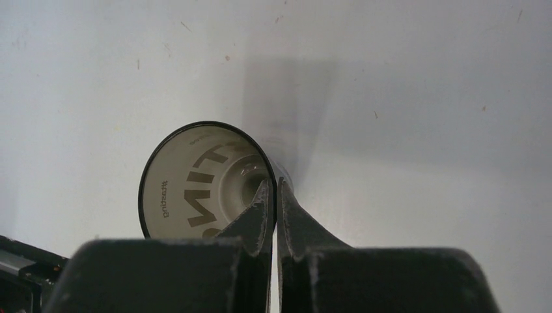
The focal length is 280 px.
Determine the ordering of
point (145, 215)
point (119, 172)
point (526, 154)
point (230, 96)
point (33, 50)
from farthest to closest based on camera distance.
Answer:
point (33, 50) > point (119, 172) > point (230, 96) > point (526, 154) > point (145, 215)

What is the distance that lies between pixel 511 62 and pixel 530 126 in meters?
0.05

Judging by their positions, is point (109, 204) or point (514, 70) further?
point (109, 204)

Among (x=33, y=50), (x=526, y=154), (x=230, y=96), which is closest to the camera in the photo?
(x=526, y=154)

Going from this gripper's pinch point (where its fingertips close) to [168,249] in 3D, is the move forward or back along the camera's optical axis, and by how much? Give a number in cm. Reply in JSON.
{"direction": "back", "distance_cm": 11.6}

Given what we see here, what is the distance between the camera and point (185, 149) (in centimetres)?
17.9

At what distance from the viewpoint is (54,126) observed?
33.7 cm

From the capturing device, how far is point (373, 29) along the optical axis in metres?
0.23

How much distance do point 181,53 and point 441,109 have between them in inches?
9.52

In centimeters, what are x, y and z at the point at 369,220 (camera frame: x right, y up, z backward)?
(7.6, -5.3, -23.3)

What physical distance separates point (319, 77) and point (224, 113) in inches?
3.71

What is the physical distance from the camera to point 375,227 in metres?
0.23

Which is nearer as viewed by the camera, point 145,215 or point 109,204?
point 145,215

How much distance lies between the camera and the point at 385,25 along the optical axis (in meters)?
0.22

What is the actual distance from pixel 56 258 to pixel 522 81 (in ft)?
1.68

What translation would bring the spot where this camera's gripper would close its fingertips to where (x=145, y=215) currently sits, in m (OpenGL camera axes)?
(-0.077, -0.018, -0.016)

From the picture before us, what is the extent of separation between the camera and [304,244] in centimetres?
7.4

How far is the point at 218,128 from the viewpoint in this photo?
16.6cm

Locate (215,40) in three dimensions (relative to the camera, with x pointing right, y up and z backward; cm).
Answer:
(-6.1, 11.2, -26.8)

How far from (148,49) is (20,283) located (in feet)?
1.11

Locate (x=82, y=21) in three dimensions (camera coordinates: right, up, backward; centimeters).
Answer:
(-22.4, 15.4, -31.7)

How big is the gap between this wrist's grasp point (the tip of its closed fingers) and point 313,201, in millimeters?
105

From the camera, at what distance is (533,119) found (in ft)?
0.65

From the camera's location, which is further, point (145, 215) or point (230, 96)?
point (230, 96)

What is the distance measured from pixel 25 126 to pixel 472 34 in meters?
0.49

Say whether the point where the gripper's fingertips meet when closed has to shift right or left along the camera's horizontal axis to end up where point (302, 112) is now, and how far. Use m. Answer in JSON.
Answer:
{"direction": "right", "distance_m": 0.023}

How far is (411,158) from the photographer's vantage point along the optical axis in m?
0.22
